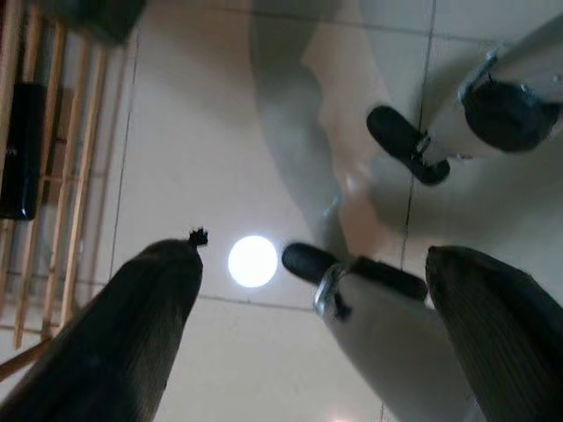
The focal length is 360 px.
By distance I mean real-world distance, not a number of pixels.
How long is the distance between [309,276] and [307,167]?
20.5 cm

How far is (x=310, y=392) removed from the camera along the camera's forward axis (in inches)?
27.28

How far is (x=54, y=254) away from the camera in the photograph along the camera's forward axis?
0.631 meters

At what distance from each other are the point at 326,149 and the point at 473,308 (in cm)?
60.8

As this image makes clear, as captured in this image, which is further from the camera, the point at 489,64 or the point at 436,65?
the point at 436,65

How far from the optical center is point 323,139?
671 millimetres

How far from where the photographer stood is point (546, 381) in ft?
0.198

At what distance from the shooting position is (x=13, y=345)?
0.599 metres

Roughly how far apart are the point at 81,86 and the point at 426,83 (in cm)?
63.0

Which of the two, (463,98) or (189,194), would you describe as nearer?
(463,98)

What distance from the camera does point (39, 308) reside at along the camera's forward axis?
0.632 metres

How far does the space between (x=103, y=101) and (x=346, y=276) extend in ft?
1.871

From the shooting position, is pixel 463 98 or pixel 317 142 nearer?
pixel 463 98

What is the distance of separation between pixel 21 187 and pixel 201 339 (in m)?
0.404

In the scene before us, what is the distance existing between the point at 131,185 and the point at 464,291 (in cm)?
67.2

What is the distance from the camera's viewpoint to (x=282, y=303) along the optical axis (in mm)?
683

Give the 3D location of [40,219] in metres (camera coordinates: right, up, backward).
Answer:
(-0.438, -0.015, -0.639)

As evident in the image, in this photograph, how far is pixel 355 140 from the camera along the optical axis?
2.194 feet

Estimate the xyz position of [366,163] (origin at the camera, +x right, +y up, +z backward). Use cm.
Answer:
(15.3, 8.8, -67.2)

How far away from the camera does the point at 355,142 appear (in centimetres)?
66.9

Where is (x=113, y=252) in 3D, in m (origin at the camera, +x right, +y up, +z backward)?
(-0.319, -0.079, -0.669)
